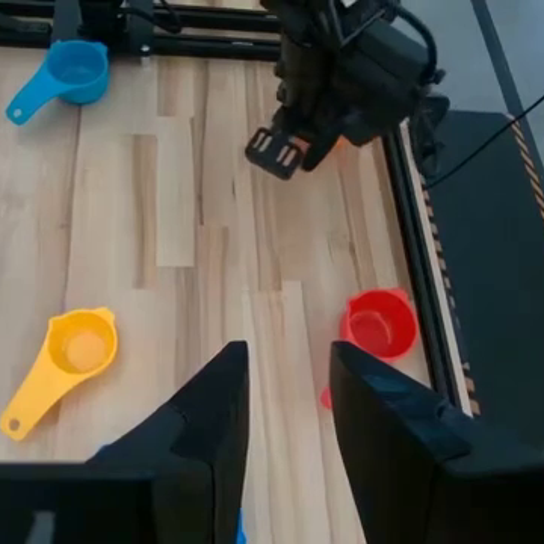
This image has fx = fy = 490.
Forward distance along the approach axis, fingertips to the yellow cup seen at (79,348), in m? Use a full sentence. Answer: Along where the gripper points, the separation between its tips and the yellow cup seen at (79,348) is 0.330 m.
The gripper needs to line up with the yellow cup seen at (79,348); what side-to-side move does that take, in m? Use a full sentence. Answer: To line the gripper up with the yellow cup seen at (79,348), it needs to move 0.178 m to the left.
